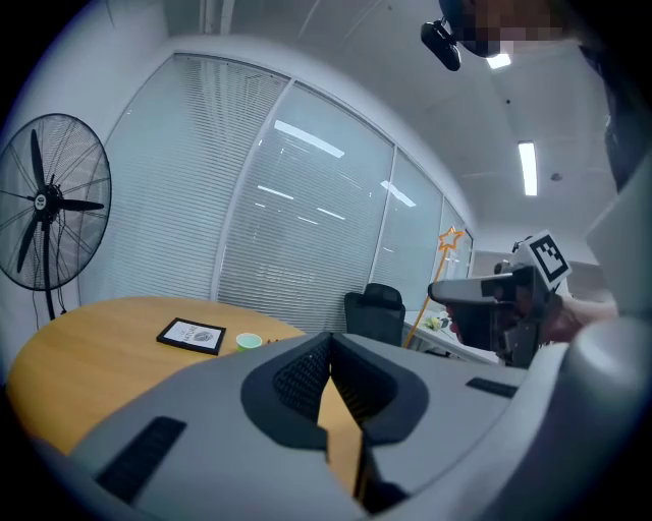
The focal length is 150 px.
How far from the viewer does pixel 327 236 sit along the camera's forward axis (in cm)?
105.1

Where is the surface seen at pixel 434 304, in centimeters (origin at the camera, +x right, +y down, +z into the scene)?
(158.1, 67.0, 196.5)

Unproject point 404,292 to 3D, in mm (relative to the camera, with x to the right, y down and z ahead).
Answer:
(832, 355, 1539)

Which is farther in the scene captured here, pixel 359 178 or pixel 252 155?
pixel 359 178

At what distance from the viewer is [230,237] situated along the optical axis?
78.6 centimetres

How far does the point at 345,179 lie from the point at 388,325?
113.3cm

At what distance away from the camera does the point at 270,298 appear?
0.924 m

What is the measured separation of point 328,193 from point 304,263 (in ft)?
1.663

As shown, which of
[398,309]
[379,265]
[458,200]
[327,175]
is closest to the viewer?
[327,175]

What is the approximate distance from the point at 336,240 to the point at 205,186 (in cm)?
89.2

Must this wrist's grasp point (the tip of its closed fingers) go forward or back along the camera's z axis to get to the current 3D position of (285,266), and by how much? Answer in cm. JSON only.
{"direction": "forward", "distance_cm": 83.7}

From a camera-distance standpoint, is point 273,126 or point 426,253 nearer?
point 273,126

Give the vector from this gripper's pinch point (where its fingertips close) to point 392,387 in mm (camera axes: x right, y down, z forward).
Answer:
(19, 0, -59)

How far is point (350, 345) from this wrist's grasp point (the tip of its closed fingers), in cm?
2.3

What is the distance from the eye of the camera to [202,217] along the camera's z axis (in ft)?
2.267

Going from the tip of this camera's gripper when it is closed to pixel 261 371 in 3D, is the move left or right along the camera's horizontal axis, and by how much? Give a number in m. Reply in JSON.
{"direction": "left", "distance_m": 0.037}

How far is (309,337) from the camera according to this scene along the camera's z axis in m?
0.099

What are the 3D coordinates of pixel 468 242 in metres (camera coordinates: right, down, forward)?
(2.802, -0.342, 2.434)

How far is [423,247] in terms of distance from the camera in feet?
5.313

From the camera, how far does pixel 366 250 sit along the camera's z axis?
1218 millimetres

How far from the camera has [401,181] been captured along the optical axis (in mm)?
1346

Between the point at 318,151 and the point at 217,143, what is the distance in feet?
2.133

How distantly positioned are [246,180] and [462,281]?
101.9 cm

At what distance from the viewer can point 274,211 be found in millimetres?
877

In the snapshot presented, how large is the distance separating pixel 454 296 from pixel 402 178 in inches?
62.80

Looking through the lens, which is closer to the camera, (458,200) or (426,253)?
(426,253)

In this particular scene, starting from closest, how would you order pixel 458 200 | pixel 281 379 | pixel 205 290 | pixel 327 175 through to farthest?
1. pixel 281 379
2. pixel 205 290
3. pixel 327 175
4. pixel 458 200
